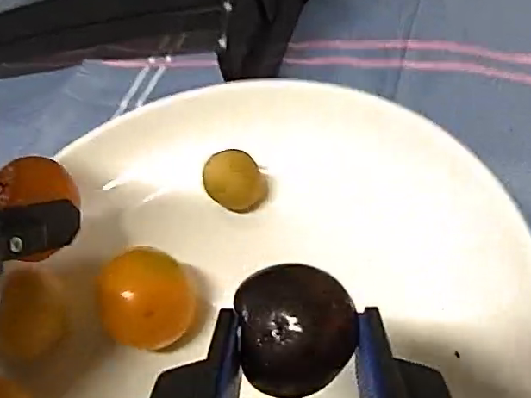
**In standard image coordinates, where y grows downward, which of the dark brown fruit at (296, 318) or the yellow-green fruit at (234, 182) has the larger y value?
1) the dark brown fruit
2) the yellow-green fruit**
1)

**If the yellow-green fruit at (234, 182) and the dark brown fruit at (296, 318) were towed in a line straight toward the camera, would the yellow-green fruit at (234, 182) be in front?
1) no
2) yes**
1)

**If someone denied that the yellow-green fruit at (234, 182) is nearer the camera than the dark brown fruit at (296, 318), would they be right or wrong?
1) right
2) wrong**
1)

